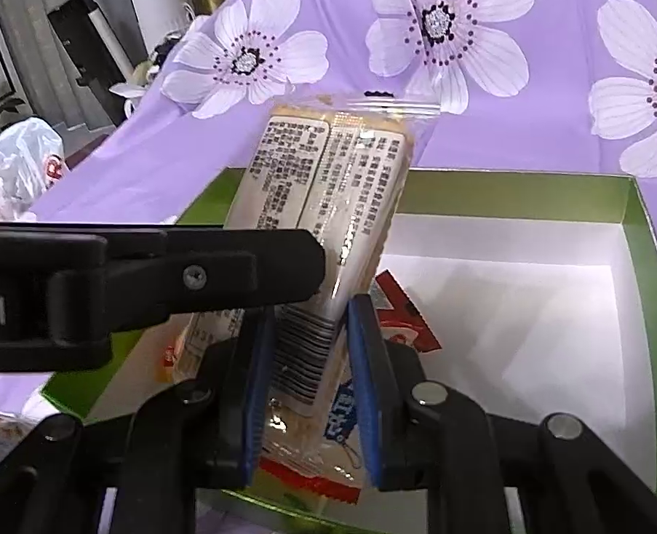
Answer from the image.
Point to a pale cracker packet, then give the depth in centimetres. (305, 375), 12cm
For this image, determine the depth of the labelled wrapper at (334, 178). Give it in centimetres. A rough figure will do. It's about 12cm away.
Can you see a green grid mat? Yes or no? No
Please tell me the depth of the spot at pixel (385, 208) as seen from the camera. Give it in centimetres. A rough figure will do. The depth is 12cm.
